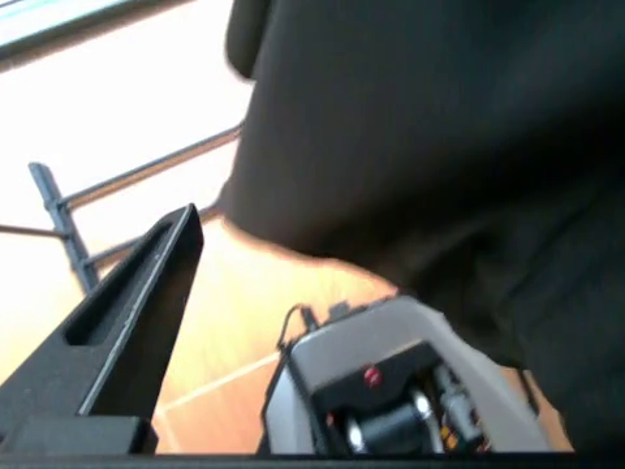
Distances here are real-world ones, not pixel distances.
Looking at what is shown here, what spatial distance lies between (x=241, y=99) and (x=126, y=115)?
29.4 cm

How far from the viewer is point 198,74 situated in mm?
1127

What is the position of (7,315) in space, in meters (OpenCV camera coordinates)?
(-0.740, 0.198, 1.053)

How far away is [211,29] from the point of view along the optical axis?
113.9cm

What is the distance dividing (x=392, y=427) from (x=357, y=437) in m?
0.076

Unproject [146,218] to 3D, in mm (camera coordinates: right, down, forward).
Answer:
(-419, -41, 1090)

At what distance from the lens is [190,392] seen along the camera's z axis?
1.058m

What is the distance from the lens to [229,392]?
1.062 m

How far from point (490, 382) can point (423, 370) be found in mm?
131

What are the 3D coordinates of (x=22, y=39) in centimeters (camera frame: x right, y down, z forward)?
(-71.6, -48.2, 107.3)

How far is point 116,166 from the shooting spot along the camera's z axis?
43.15 inches

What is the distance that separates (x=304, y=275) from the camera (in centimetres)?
109.9

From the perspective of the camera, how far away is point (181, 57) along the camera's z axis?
1128 millimetres

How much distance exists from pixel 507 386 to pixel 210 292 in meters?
0.711

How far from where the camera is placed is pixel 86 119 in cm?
110.3

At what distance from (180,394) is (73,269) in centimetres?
40.1

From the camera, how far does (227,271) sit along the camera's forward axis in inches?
42.83

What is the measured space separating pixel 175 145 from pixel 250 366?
59.5 cm
